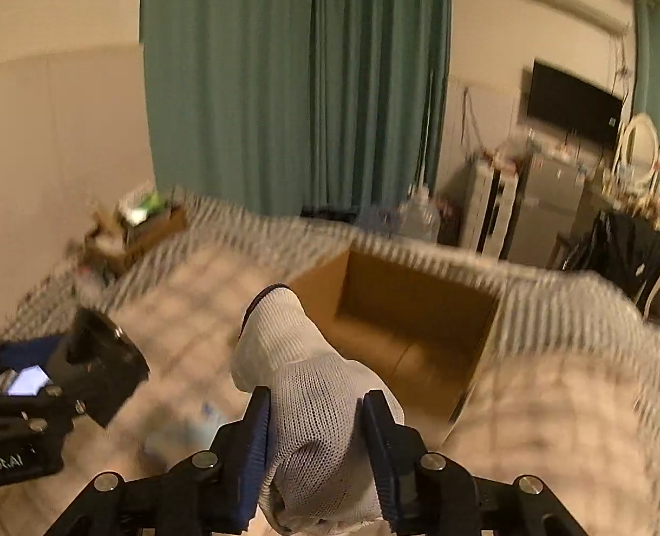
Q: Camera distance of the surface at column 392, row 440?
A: 8.2 centimetres
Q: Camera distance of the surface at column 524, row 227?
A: 182.0 centimetres
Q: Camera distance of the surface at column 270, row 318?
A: 16.1 centimetres
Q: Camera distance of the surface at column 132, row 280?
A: 51.0 centimetres
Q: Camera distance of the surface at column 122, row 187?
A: 79.9 centimetres
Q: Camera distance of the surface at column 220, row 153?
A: 133.9 centimetres
